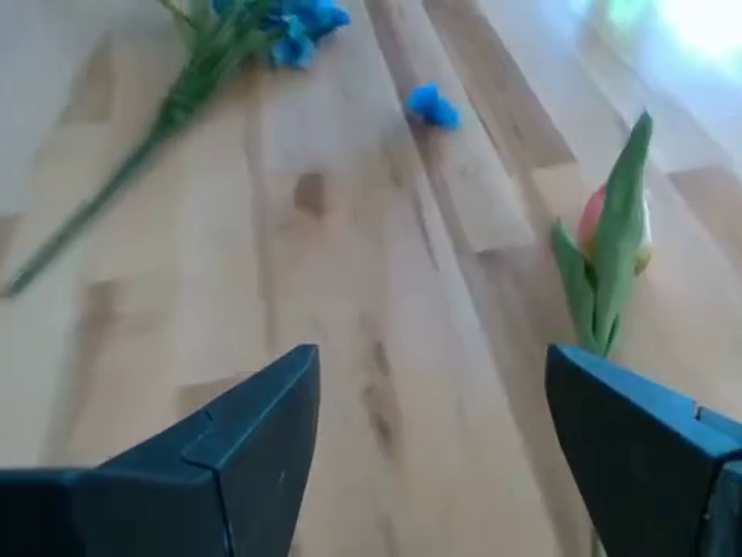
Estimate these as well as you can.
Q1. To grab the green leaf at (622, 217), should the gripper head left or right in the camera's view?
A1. right

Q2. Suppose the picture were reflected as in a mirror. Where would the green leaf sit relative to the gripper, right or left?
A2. left

